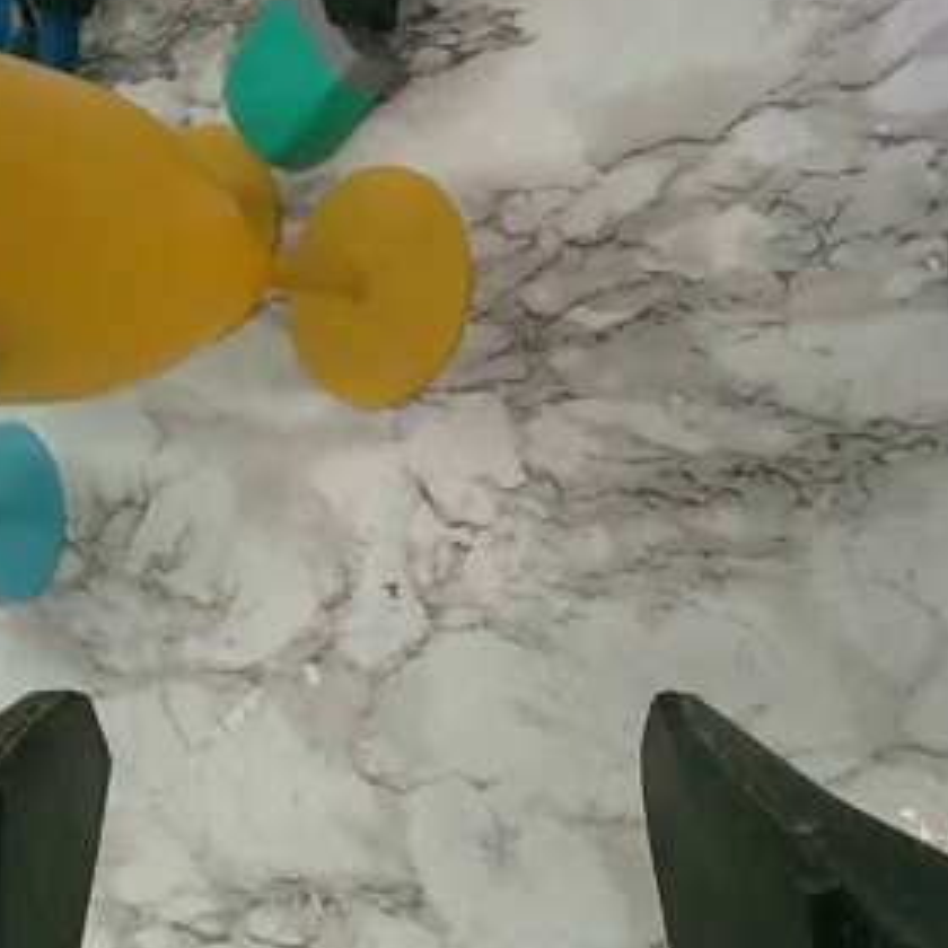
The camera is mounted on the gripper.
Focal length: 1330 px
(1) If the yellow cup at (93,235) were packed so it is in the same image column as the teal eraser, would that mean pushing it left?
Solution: no
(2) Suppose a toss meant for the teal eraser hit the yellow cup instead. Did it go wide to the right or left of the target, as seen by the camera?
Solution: left
